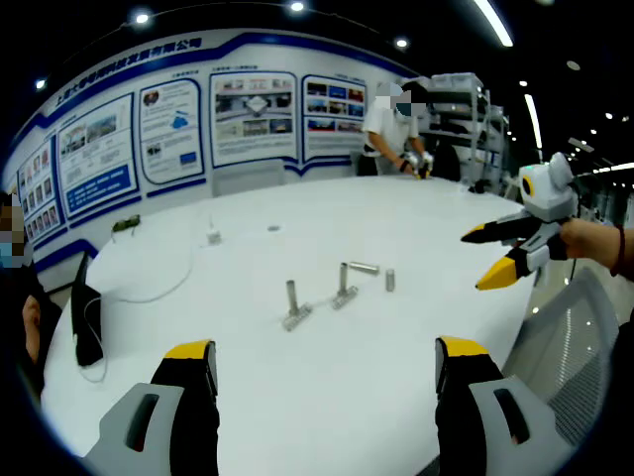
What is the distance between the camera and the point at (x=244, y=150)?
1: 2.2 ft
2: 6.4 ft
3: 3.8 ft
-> 2: 6.4 ft
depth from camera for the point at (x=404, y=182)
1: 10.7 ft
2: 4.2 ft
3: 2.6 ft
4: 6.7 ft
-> 2: 4.2 ft
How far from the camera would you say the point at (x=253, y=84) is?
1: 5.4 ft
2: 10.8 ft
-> 1: 5.4 ft
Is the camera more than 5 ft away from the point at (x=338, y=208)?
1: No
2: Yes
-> 1: No
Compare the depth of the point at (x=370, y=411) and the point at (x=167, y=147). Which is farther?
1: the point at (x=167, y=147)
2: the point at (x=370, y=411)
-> 1: the point at (x=167, y=147)
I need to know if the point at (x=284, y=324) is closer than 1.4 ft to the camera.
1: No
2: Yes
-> 2: Yes
